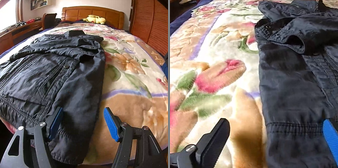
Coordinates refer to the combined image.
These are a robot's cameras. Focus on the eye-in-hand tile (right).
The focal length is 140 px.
Q: Which is nearer to us in this shot, the spot at 230,26 or the floral blanket at 174,95? Answer in JSON.
A: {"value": "floral blanket at 174,95"}
Q: For my depth test, please say which of the dark navy jacket at 335,73 and the spot at 194,86 is the farther object. Answer in JSON.
A: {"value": "spot at 194,86"}
Q: Measure how far the floral blanket at 174,95 and the dark navy jacket at 335,73 are from each other. Report lengths in cm. Answer in JSON.
A: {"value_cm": 23.2}
Q: Which is closer to the camera if you compare the spot at 195,148 and the spot at 187,1? Answer in JSON.
A: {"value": "spot at 195,148"}
Q: What's nearer the camera in this picture, the spot at 238,118 or the spot at 297,145? Answer in JSON.
A: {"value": "spot at 297,145"}
